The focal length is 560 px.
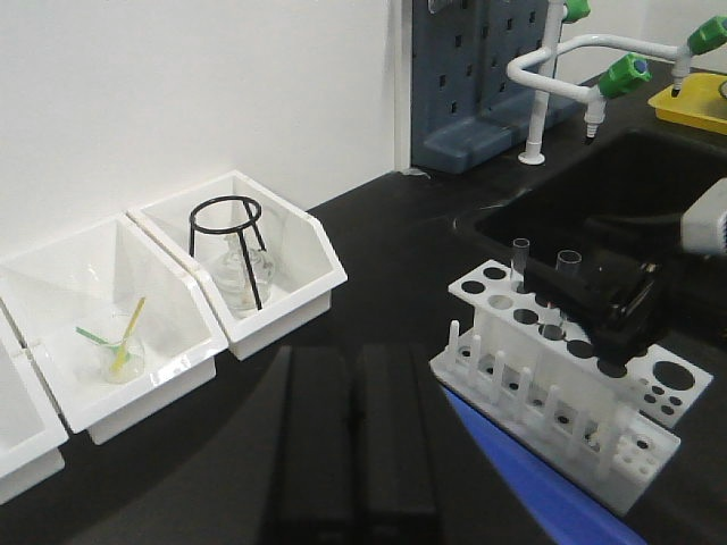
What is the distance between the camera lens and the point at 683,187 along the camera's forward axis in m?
1.03

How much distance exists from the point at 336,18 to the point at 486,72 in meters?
0.35

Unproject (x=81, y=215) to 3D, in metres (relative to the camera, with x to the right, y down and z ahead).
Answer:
(-0.317, -0.041, 0.658)

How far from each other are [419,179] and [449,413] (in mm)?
871

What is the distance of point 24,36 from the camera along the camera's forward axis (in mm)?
548

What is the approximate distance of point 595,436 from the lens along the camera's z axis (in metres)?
0.50

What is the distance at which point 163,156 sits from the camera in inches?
27.42

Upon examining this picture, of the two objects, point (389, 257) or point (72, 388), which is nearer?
point (72, 388)

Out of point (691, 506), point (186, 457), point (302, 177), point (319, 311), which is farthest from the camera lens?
point (302, 177)

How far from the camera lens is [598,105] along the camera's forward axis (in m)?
0.73

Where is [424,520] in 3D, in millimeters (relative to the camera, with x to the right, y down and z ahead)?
(10, 39, 80)

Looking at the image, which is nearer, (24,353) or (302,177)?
(24,353)

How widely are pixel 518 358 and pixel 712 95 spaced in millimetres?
938

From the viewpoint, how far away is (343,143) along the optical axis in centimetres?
89.1

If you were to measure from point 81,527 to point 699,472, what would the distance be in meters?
0.54

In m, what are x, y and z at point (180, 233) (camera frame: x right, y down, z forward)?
(-0.217, -0.021, 0.709)

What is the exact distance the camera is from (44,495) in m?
0.50

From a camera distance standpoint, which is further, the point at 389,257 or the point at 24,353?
the point at 389,257

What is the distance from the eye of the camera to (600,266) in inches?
15.70

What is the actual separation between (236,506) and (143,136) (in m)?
0.66

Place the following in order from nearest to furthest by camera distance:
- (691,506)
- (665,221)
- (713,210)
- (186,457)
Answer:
(713,210) < (665,221) < (691,506) < (186,457)

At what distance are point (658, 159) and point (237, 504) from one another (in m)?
1.16

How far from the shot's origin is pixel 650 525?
0.45 metres
